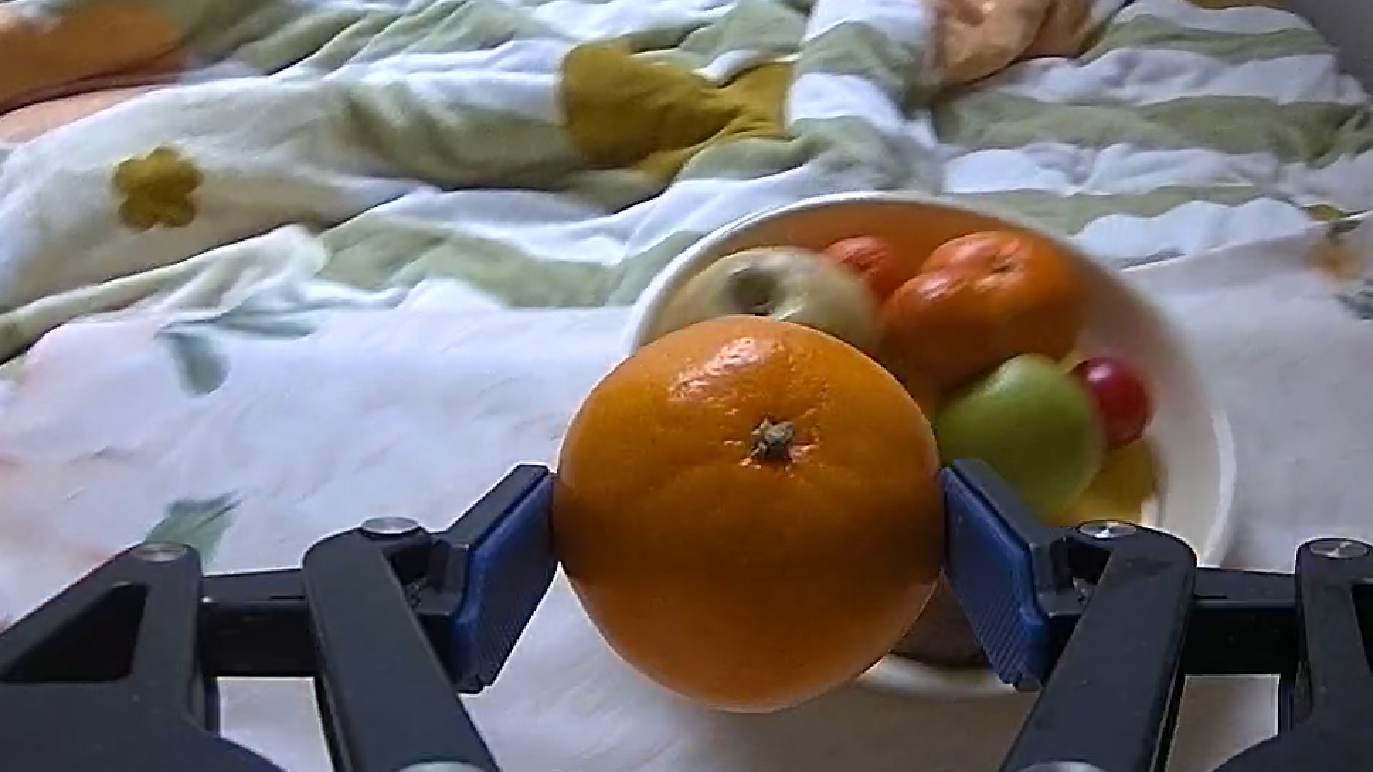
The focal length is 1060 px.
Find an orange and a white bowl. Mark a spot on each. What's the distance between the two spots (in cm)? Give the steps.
Orange: at (746, 506), depth ≈ 12.5 cm
White bowl: at (1193, 448), depth ≈ 31.9 cm
Gap in the image plane ≈ 14.8 cm
Depth gap = 31.9 - 12.5 = 19.4 cm
Total distance = √(gap in the image plane² + depth gap²) = √(14.8² + 19.4²) = 24.4 cm
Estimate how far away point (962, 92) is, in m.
0.870
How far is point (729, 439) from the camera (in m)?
0.129
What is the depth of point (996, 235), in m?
0.357
